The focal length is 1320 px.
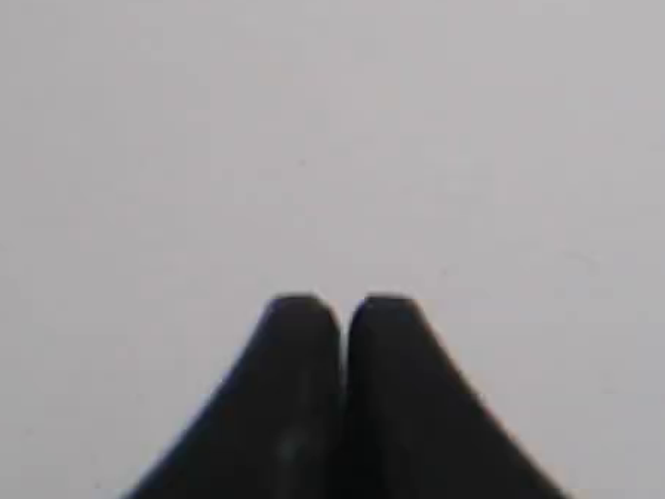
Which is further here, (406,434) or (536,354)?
(536,354)

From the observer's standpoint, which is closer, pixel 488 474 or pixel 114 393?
pixel 488 474

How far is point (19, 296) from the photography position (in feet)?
1.13

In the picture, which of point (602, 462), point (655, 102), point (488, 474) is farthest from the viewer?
point (655, 102)

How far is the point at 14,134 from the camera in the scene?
0.40 m

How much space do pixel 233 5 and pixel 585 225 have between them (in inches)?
6.28

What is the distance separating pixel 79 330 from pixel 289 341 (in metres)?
0.24

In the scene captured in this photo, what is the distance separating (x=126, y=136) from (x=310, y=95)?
0.210 feet

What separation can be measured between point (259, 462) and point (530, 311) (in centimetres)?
27.8

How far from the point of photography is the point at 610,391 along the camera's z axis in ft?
1.11

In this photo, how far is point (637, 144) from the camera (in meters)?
0.43

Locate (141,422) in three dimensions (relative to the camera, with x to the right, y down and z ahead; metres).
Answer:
(-0.045, 0.040, 0.317)

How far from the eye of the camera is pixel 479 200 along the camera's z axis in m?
0.40

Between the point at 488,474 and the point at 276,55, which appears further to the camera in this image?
the point at 276,55

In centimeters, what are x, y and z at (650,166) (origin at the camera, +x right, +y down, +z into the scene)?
(10.1, -2.6, 41.8)

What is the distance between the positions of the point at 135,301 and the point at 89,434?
0.05m

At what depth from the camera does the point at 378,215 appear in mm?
385

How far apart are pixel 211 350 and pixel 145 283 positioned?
0.03 m

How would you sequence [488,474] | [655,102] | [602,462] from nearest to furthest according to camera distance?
[488,474] < [602,462] < [655,102]

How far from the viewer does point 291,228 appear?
1.235 feet

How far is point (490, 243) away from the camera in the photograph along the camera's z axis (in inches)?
14.98

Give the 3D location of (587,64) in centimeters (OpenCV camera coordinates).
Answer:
(9.0, -6.5, 46.3)

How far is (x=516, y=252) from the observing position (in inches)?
14.88
